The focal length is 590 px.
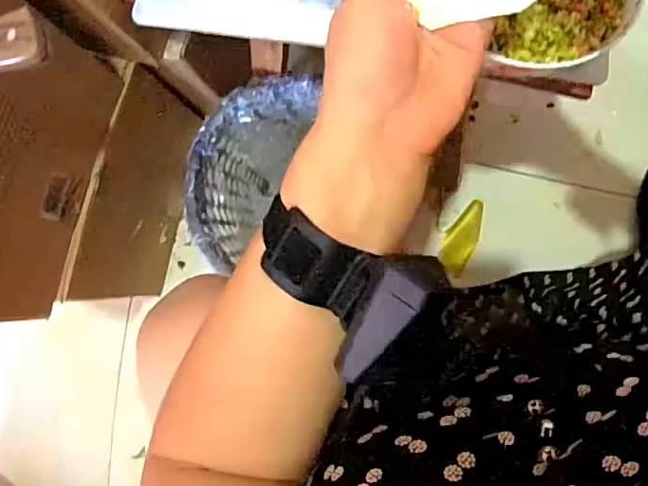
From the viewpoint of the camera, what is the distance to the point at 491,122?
856mm

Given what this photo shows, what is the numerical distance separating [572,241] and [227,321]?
671mm

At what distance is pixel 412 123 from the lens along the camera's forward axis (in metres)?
0.27

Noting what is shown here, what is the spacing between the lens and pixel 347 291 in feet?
0.92

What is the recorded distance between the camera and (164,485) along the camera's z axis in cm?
29.5

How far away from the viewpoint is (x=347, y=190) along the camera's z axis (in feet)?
0.89

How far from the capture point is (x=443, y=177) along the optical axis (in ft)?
2.85

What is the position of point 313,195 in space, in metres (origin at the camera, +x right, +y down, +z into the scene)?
(-0.005, -0.022, 0.277)

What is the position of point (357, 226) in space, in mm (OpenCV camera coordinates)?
(16, -8, 279)

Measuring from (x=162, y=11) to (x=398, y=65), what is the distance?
283 millimetres

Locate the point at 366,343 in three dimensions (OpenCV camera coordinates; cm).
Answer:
(1.8, 4.7, 27.2)

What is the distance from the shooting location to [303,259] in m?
0.28

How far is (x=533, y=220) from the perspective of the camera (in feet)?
2.75

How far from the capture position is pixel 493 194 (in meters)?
0.85
